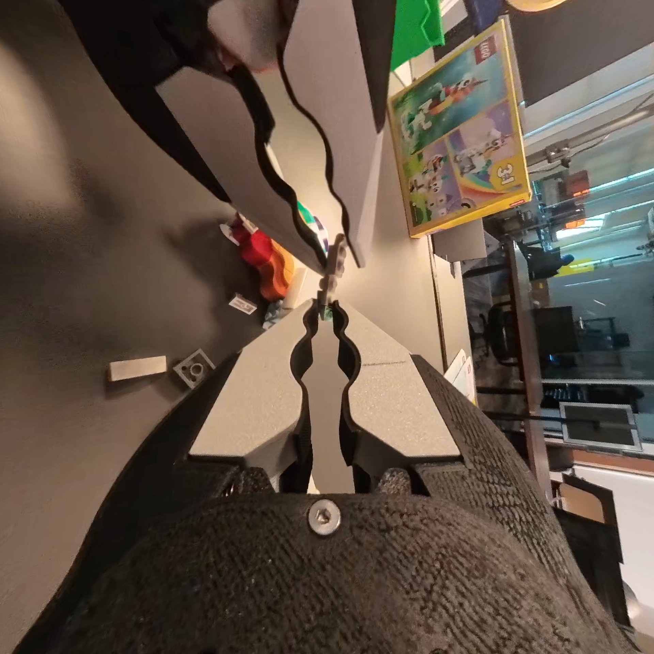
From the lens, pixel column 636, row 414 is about four hundred forty-four centimetres away.
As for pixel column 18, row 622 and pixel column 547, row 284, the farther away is pixel column 547, row 284.
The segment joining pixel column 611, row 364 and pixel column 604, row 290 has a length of one hundred twenty-five centimetres.
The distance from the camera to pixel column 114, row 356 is thirteen centimetres.
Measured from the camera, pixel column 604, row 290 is four hundred fifty-nine centimetres away.
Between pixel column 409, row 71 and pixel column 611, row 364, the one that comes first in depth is pixel column 409, row 71.
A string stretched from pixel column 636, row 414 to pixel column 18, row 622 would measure six hundred eighty-four centimetres.
